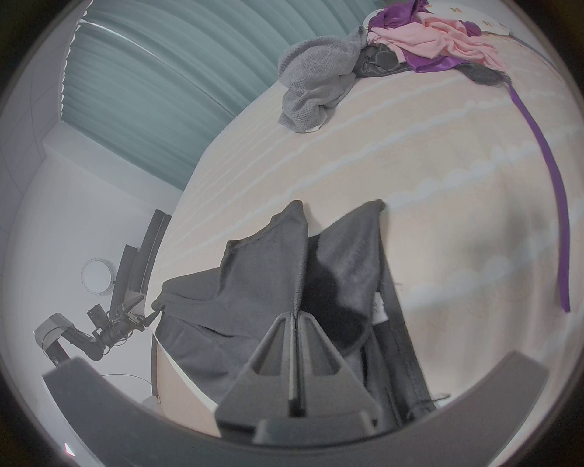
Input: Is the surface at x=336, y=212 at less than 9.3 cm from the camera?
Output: no
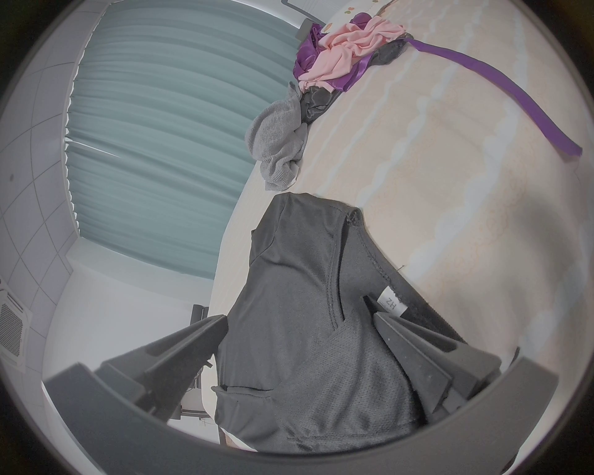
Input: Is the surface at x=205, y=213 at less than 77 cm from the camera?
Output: no
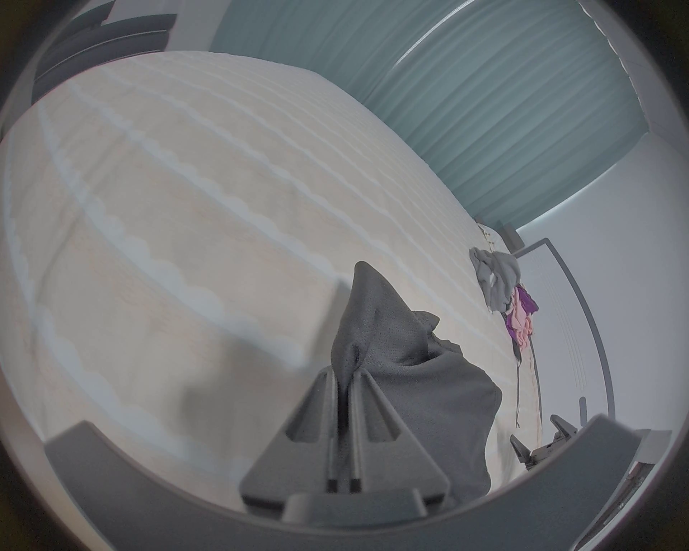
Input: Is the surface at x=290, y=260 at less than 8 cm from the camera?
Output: no
